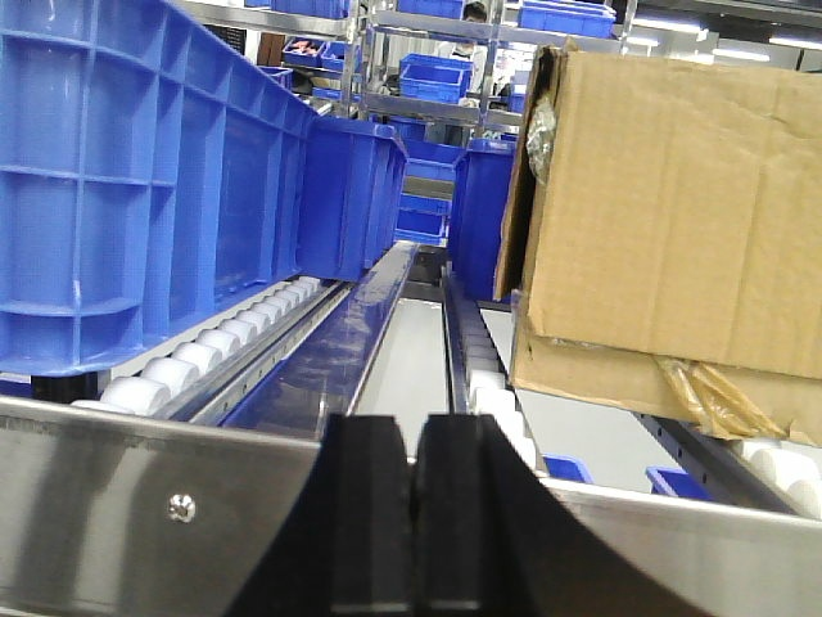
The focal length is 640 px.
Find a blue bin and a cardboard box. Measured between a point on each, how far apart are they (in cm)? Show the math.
Blue bin: pixel (143, 180), depth ~ 29.0 cm
Cardboard box: pixel (668, 219), depth ~ 32.1 cm
Gap across the image ~ 25.0 cm
Depth gap = 32.1 - 29.0 = 3.1 cm
Straight-line distance = sqrt(gap across the image**2 + depth gap**2) = sqrt(25.0**2 + 3.1**2) = 25.2 cm
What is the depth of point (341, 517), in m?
0.083
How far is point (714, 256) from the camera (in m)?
0.317
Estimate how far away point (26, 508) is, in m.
0.216
